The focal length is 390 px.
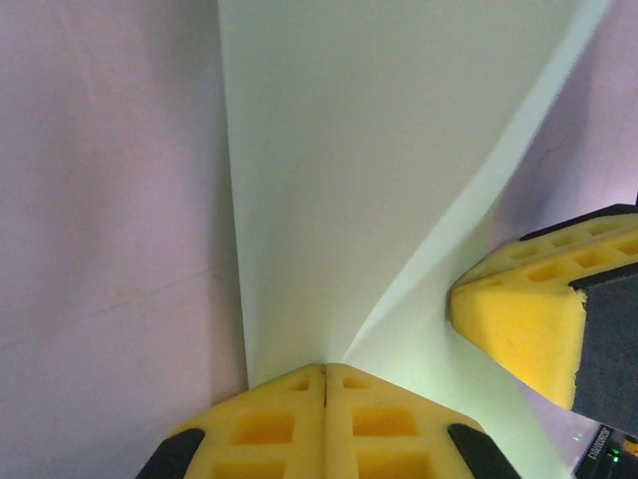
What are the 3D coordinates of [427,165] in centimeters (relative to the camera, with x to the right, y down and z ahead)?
(3.0, -2.0, 10.8)

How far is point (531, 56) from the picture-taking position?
138mm

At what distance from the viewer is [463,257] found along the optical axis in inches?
5.21

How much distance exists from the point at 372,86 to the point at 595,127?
0.171 m

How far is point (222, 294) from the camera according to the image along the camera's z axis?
74 millimetres

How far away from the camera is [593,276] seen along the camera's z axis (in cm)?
10.3

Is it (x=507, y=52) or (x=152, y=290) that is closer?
(x=152, y=290)

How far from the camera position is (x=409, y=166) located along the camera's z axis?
0.337 feet

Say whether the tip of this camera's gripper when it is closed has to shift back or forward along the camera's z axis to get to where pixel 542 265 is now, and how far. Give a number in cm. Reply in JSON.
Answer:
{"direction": "forward", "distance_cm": 2.6}

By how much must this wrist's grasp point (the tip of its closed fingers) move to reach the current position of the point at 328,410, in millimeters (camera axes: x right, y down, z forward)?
(0, -5, -25)

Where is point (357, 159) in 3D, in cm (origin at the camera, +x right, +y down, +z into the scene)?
(0.9, -1.8, 9.0)

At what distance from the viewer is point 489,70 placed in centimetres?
12.0

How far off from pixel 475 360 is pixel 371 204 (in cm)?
9.6

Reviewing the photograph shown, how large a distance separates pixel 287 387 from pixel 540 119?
14.2cm

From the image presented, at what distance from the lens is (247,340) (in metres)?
0.078

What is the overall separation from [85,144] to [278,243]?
0.123 ft

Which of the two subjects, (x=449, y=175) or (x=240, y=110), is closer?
(x=240, y=110)

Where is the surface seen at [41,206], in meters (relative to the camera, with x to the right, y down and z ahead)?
(-0.038, -0.004, 0.052)

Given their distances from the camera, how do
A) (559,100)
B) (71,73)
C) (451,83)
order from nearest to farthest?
(71,73) → (451,83) → (559,100)

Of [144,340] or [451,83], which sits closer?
[144,340]

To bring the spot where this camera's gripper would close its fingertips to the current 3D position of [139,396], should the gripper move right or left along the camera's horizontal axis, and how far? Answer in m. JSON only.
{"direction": "left", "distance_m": 0.032}

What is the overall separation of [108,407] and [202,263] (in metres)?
0.028

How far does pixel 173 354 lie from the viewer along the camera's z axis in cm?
6.9

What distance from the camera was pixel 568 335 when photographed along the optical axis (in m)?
0.102

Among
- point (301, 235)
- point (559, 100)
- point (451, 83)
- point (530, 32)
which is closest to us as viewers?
point (301, 235)

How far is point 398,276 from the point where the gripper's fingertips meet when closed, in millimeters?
35
